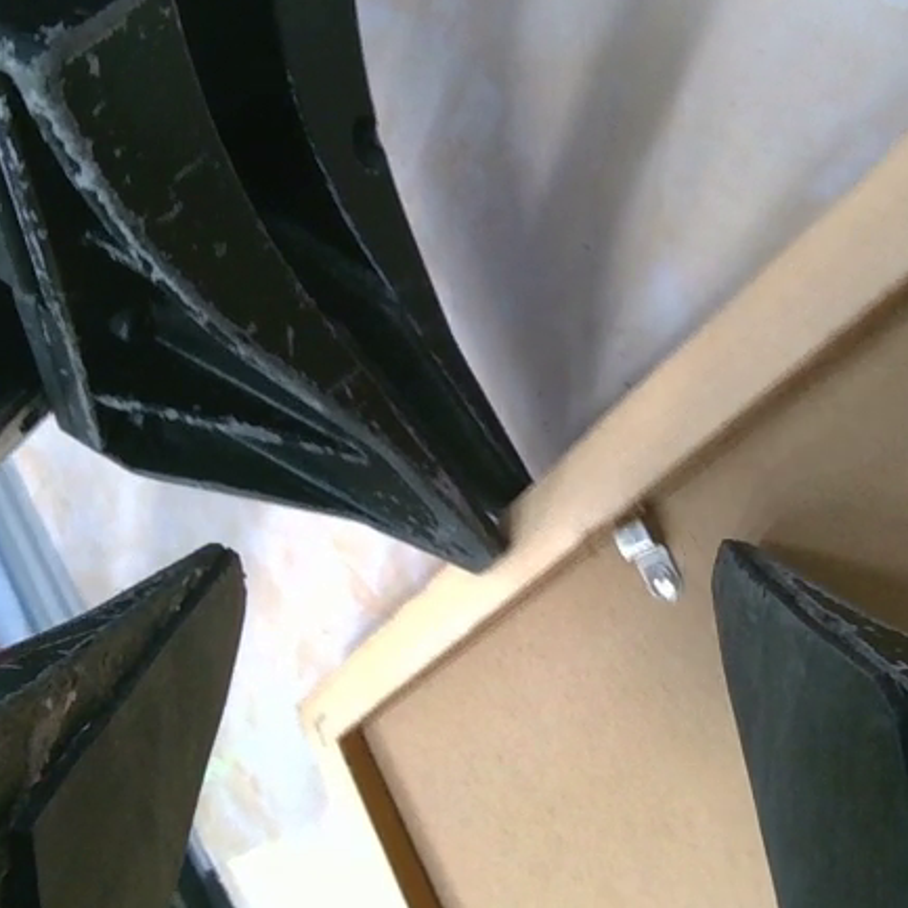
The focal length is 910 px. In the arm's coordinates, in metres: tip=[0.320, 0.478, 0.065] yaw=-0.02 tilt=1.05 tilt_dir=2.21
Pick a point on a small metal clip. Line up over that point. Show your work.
Small metal clip: pixel (634, 539)
Going straight down, the gripper lands at: (585, 536)
Offset right in the picture ≈ 0.010 m
Offset up in the picture ≈ 0.000 m
Picture right, in the arm's axes = (cos(yaw), sin(yaw)) = (cos(-0.02), sin(-0.02)) = (1.000, -0.020)
Picture up, in the arm's axes = (-sin(yaw), cos(yaw)) = (0.020, 1.000)
Move = offset right × picture right + offset up × picture up = 0.010 × (1.000, -0.020) + 0.000 × (0.020, 1.000) = (0.010, 0.000) m
Target = tip + move = (0.320, 0.478) + (0.010, 0.000) = (0.330, 0.478) m
Distance to move = √(0.010² + 0.000²) = 0.010 m
Lined up to begin with (within 0.02 m)? 0.010 < 0.02, so yes
